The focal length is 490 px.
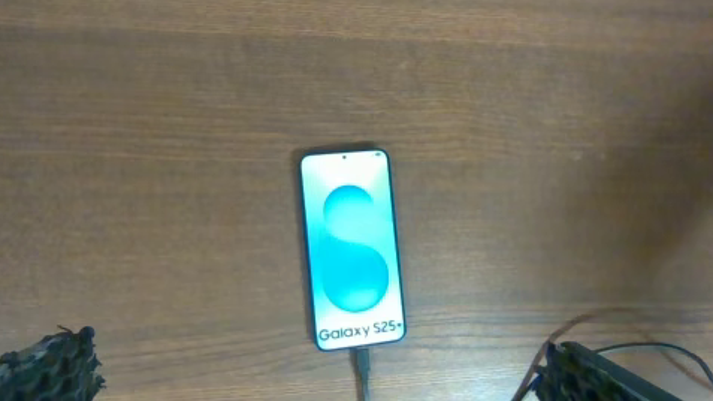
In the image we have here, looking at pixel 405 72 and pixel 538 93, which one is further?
pixel 538 93

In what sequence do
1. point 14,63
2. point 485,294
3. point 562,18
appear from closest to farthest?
point 14,63, point 485,294, point 562,18

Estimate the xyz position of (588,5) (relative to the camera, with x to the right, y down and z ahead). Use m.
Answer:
(0.222, -0.188, 0.475)

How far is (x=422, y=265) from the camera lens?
0.42 m

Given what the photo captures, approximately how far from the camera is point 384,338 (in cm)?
39.8

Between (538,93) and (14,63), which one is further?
(538,93)

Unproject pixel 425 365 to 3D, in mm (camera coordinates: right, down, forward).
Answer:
(57, 139, 414)

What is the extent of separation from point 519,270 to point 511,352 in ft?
0.24

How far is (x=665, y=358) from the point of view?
18.62 inches

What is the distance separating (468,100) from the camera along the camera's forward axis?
1.438ft

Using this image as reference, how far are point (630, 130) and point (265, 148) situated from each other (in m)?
0.35

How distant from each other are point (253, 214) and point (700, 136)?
444 mm

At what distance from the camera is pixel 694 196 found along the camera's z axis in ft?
1.61

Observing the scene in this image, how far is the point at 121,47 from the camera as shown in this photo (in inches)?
14.48

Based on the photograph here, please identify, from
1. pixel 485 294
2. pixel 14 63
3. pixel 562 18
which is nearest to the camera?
pixel 14 63

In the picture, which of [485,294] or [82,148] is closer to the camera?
[82,148]

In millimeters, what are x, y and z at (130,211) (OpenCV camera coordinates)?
(-174, 9, 363)

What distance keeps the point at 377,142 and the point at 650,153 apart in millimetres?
274

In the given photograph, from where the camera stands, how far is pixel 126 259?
360 mm

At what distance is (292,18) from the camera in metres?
0.40

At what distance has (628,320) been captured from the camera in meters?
0.47

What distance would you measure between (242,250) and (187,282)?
0.05 meters

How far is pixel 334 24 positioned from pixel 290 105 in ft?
0.27
